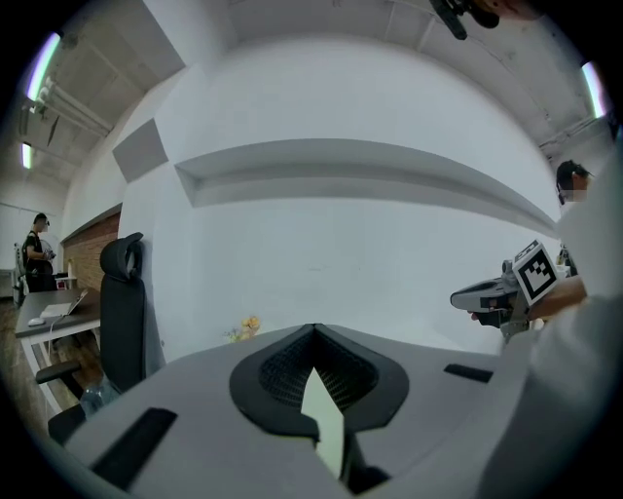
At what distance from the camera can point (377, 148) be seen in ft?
1.485

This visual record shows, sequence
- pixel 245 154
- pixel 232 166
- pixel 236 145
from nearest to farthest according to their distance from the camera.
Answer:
pixel 236 145 < pixel 245 154 < pixel 232 166

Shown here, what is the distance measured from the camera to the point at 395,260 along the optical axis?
0.559 meters

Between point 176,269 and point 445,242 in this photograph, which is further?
point 445,242

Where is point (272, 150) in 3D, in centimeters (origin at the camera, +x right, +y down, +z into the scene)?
(-15.0, -36.7, 47.3)

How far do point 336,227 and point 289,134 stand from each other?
0.379m

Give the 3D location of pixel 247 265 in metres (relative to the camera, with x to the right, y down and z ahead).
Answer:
(-0.261, 0.064, 0.560)

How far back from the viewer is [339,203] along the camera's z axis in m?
0.577

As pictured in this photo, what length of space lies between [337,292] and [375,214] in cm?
35.3

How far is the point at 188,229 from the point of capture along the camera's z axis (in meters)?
0.553

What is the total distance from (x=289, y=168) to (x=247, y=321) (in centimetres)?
63.5

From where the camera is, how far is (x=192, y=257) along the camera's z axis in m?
0.563

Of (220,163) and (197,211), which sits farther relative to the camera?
(197,211)

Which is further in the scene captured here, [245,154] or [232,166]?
[232,166]

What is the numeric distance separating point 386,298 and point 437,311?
11.88 inches

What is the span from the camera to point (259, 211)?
1.891 feet

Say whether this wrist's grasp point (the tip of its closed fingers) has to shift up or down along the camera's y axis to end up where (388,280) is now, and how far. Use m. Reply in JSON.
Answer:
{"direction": "down", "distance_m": 0.071}

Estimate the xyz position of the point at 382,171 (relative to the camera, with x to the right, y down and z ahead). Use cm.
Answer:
(31.5, -35.8, 58.5)

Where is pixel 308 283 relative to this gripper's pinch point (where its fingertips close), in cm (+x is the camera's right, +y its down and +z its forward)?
(-2.6, 7.5, 44.4)

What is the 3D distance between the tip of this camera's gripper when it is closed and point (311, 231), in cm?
47.6

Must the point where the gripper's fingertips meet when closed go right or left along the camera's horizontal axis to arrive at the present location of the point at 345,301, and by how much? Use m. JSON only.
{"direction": "right", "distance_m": 0.118}

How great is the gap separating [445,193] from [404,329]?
0.707m

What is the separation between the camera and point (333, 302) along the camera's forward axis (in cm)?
54.8

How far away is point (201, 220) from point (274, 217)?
1.156 ft

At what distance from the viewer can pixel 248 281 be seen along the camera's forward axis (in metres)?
0.555

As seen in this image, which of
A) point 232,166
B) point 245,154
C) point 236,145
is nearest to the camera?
point 236,145

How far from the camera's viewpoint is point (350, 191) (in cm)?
58.0
